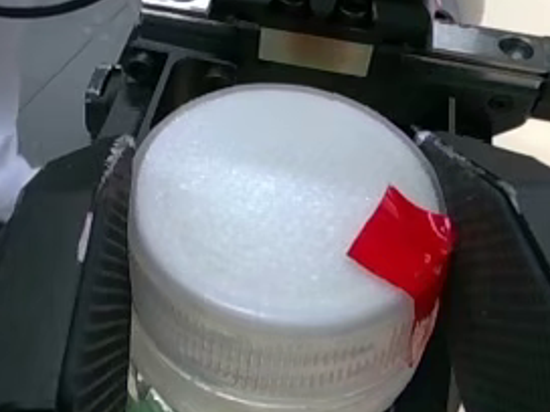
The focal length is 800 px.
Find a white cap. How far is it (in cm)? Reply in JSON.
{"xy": [269, 336], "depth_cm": 8.1}
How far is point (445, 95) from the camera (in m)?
0.13
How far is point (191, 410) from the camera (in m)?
0.09
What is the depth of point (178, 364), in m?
0.09
